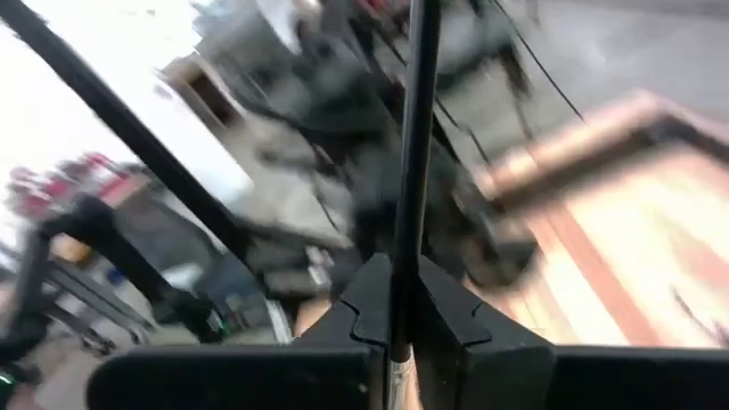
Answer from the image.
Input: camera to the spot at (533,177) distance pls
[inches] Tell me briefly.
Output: About 26.1 inches from the camera.
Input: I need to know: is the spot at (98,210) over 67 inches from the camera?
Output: no
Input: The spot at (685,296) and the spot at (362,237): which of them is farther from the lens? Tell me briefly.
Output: The spot at (685,296) lies farther out.
